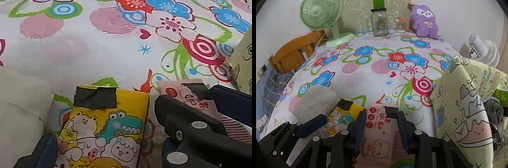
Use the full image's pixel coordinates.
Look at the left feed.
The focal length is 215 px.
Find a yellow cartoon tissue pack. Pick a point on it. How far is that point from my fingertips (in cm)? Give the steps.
Where the fingertips would meet: pixel (107, 138), depth ≈ 13.1 cm
Yellow cartoon tissue pack: pixel (106, 135), depth ≈ 12.5 cm
Ahead = object depth - fingertip depth = 12.5 - 13.1 = -0.6 cm
Right of the fingertips ≈ -0.1 cm
Down from the fingertips ≈ -0.3 cm
Total distance = sqrt(ahead^2 + right^2 + down^2) = sqrt((-0.6)^2 + (-0.1)^2 + (-0.3)^2) = 0.7 cm
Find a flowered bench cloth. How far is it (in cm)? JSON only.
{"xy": [71, 34], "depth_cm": 23.1}
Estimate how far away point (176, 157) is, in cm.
6.5
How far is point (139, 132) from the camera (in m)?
0.128
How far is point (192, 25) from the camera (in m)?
0.267
